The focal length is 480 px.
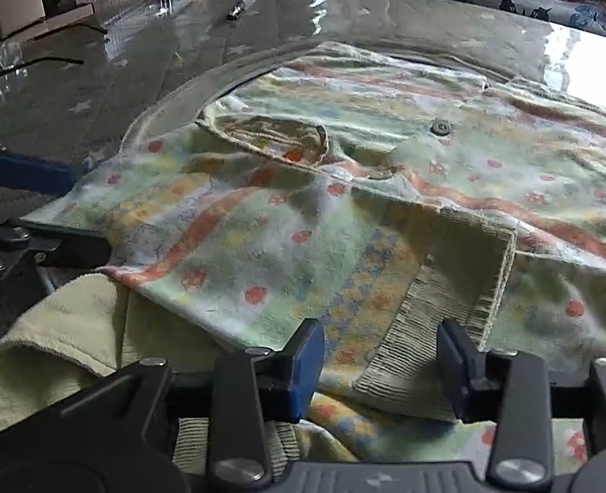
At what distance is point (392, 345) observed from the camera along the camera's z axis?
170 millimetres

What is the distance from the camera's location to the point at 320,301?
18.9 centimetres

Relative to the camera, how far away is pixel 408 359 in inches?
6.45

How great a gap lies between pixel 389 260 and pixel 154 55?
39.2 centimetres

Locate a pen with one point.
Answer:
(241, 5)

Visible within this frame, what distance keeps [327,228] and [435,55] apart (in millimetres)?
284

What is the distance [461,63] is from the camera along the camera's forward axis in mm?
392

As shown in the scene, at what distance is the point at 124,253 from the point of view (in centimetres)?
21.6

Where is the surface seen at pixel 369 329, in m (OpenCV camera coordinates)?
(0.025, 0.031, 0.177)

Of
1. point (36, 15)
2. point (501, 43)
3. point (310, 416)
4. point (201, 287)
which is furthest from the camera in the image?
point (36, 15)

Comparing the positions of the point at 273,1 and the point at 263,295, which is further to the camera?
the point at 273,1

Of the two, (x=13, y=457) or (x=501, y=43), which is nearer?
(x=13, y=457)

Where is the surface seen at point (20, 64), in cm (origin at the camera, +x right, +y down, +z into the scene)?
(-38.2, -22.6, 51.9)

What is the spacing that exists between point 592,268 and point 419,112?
18.6 centimetres

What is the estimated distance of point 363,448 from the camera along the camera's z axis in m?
0.141

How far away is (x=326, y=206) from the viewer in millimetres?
217

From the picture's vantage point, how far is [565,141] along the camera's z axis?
0.909 ft

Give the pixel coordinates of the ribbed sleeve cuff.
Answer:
(431, 336)

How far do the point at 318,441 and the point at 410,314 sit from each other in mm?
64
